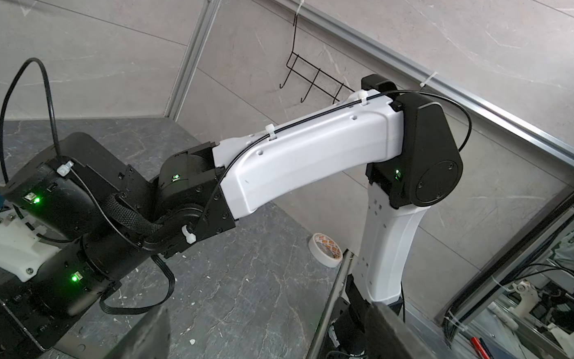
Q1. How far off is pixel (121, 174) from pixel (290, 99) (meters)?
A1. The distance is about 0.637 m.

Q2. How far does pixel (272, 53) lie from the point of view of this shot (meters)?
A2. Roughly 0.802 m from the viewpoint.

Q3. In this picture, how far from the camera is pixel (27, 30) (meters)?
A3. About 0.483 m.

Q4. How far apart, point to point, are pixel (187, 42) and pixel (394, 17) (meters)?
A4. It comes to 0.610 m.

